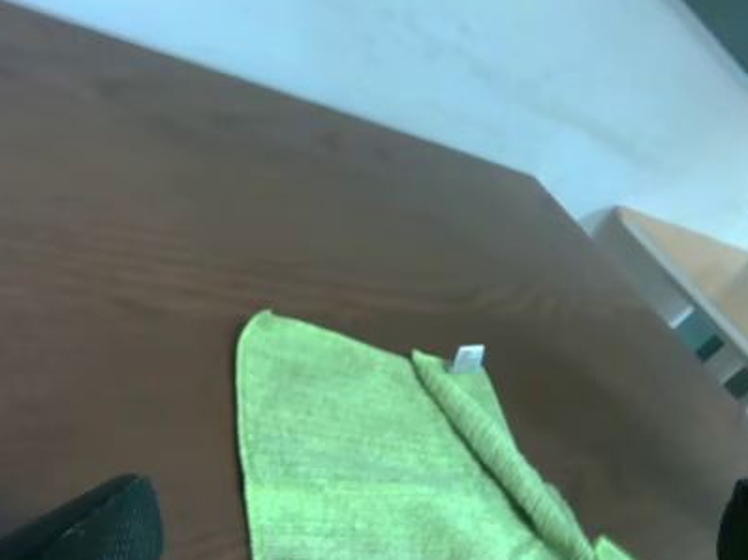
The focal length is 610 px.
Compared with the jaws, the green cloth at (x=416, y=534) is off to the left.
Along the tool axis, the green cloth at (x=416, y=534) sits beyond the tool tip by 18.5 cm.
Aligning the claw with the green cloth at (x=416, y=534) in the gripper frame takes 1.0 cm to the left and 20.9 cm down.
